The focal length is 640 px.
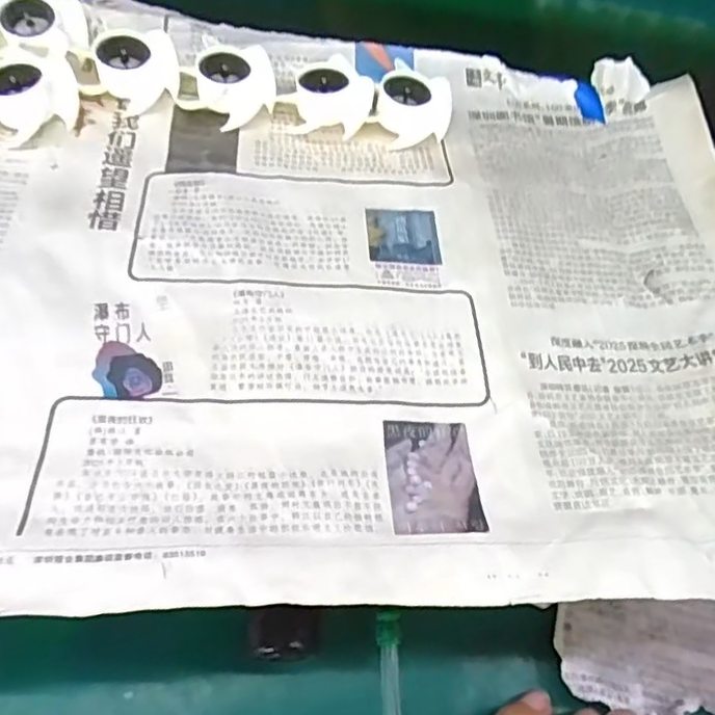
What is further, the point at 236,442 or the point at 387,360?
the point at 387,360

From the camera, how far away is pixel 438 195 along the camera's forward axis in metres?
0.279

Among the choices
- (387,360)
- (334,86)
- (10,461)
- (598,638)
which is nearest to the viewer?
(10,461)

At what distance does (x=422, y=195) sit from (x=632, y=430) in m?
0.129

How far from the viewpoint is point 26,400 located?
204 millimetres

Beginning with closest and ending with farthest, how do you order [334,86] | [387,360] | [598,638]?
[387,360], [598,638], [334,86]

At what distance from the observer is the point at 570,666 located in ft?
0.830

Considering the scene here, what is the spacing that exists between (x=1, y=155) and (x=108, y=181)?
44mm

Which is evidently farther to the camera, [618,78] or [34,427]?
[618,78]

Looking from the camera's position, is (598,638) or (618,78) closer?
(598,638)

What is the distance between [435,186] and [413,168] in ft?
0.048

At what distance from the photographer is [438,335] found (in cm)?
24.0

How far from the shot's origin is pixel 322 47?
0.316 meters

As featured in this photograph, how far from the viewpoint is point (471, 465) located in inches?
8.42

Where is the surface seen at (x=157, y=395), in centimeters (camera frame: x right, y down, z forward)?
(-6.7, 1.3, 21.3)

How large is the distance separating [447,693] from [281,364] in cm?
14.7

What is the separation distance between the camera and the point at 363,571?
0.587 ft

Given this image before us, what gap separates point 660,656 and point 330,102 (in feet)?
0.912

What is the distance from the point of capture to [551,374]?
0.237 m

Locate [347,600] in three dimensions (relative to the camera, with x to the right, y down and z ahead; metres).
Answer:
(-0.003, 0.066, 0.173)

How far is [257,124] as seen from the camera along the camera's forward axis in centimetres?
29.3

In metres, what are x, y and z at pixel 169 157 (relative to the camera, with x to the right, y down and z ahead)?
(-0.080, -0.086, 0.274)

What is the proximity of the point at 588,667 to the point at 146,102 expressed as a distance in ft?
0.995
